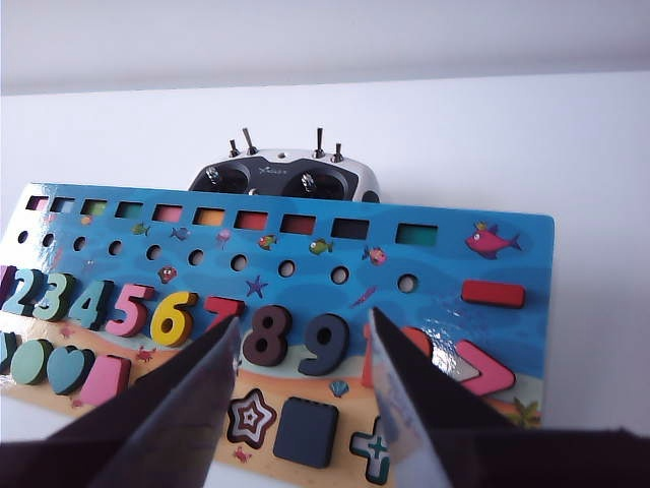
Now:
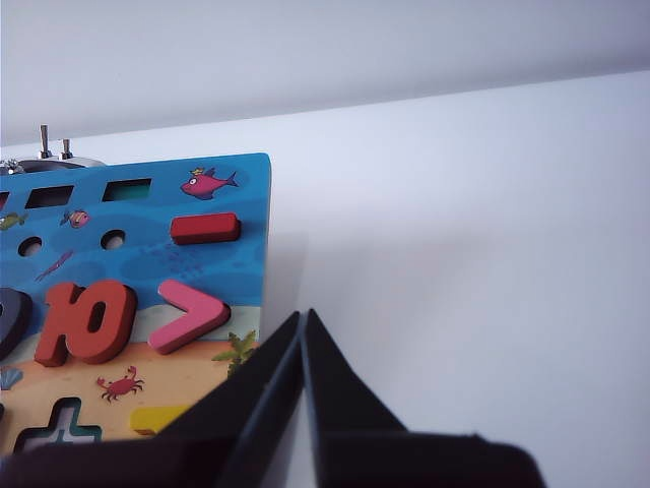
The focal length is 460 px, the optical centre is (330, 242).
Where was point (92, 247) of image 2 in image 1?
[391, 287]
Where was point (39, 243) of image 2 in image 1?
[345, 272]
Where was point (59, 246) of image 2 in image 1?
[363, 280]
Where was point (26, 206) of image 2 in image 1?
[332, 234]
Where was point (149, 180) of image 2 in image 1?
[436, 228]
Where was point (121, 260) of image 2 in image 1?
[416, 306]
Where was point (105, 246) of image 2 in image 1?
[400, 286]
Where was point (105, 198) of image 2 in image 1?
[397, 239]
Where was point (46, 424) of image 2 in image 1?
[370, 432]
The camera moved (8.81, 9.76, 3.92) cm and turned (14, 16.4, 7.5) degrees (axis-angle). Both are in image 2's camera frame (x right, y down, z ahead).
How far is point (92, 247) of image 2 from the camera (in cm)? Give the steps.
Same point in image 1: (391, 287)
Lens distortion: small
Without the rotation = (391, 287) rotated by (-14, -16.4, -7.5) degrees = (271, 406)
Shift in x = 271 − 92 = 179 px
Pixels from centre = 271 − 330 = -59 px
Depth = (focal length × move right − pixels from centre × move ahead) / shift = (460 × 8.81 − (-59) × 3.92) / 179 = (4052.6 − (-231.28)) / 179 = 4283.88 / 179 = 23.9 cm
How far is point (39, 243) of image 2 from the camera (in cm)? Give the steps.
Same point in image 1: (345, 272)
Lens distortion: small
Without the rotation = (345, 272) rotated by (-14, -16.4, -7.5) degrees = (220, 399)
Shift in x = 220 − 39 = 181 px
Pixels from centre = 220 − 330 = -110 px
Depth = (focal length × move right − pixels from centre × move ahead) / shift = (460 × 8.81 − (-110) × 3.92) / 181 = (4052.6 − (-431.2)) / 181 = 4483.8 / 181 = 24.8 cm
